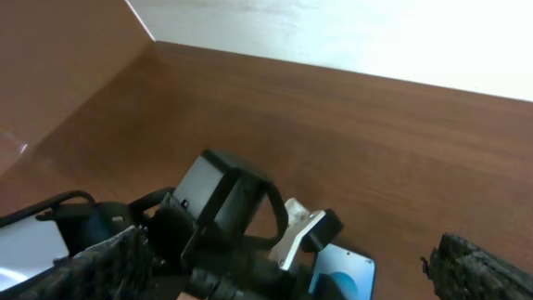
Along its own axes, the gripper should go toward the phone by 2 inches to the right and 9 inches down.
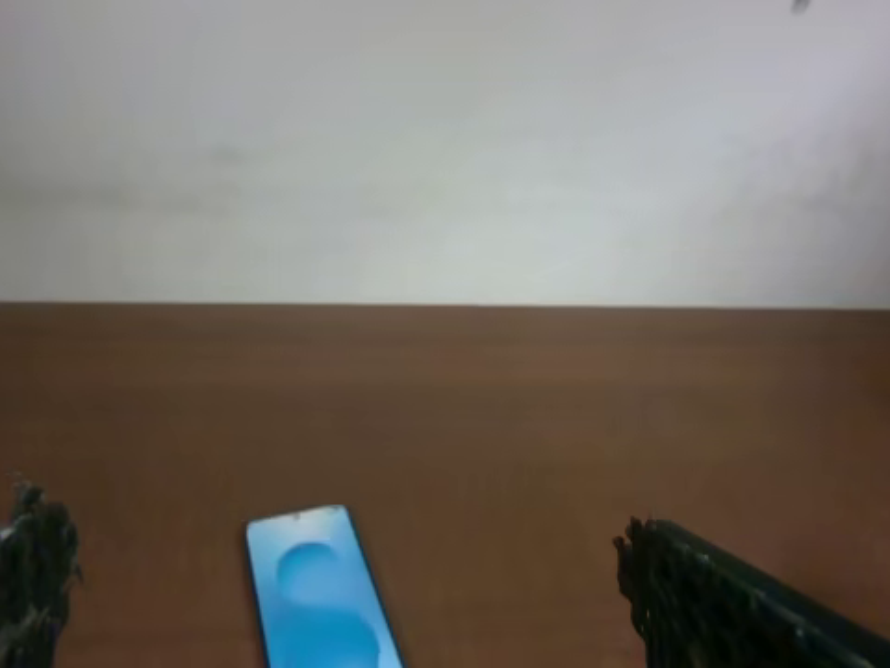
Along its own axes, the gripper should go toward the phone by 1 inch to the left and 10 inches down.
